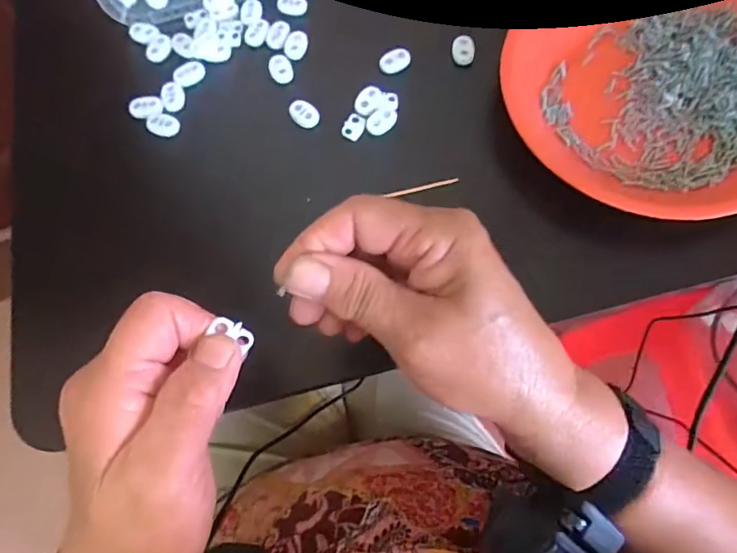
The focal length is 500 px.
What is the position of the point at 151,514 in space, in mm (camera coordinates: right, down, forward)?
(-72, 79, 171)

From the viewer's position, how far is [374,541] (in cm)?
26.7

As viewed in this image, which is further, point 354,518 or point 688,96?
point 688,96

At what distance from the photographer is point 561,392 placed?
19.9 centimetres

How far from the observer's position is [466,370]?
0.617 ft

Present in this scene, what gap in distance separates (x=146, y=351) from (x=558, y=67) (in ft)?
1.038

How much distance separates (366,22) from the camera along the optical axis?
0.351m

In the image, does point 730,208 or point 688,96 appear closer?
point 730,208

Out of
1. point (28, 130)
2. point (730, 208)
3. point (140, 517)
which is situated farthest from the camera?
point (28, 130)

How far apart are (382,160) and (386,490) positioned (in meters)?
0.230

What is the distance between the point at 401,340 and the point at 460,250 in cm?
4.0

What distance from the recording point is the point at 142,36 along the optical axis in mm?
377

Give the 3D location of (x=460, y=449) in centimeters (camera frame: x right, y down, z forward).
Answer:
(6.9, 12.8, 37.1)

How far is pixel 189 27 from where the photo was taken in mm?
381

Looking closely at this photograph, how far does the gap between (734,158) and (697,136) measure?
0.026 metres

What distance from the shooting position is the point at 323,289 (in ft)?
0.644

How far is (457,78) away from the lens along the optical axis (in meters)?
0.364

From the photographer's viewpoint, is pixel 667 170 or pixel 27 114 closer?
pixel 667 170

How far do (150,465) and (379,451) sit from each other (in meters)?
0.228

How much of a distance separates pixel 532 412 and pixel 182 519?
133 mm

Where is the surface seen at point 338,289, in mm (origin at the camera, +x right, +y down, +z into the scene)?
(-11, 5, 195)

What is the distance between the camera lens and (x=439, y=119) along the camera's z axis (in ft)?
1.234

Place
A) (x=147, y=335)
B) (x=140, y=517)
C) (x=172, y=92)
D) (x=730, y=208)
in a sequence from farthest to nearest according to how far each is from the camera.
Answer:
(x=172, y=92) → (x=730, y=208) → (x=147, y=335) → (x=140, y=517)
